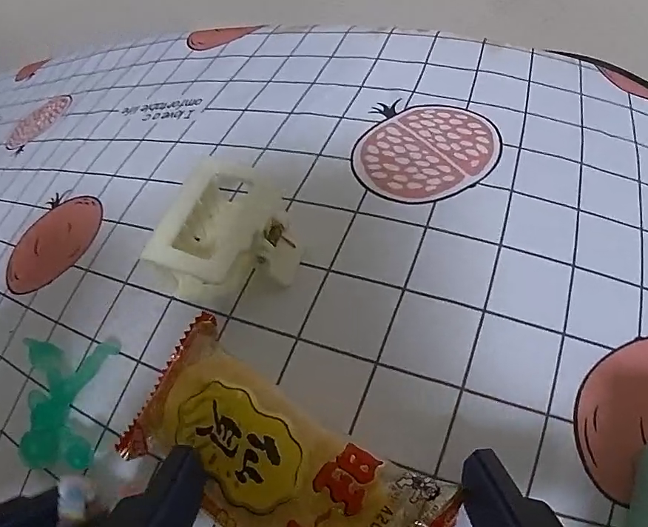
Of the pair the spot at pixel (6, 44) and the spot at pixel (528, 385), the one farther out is the spot at pixel (6, 44).
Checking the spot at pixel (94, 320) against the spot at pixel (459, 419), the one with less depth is the spot at pixel (459, 419).
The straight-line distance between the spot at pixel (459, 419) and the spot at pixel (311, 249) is 8 centimeters.
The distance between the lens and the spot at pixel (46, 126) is 29 centimeters.
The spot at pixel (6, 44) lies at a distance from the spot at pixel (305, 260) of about 44 centimeters.
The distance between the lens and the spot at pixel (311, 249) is 17 centimeters.
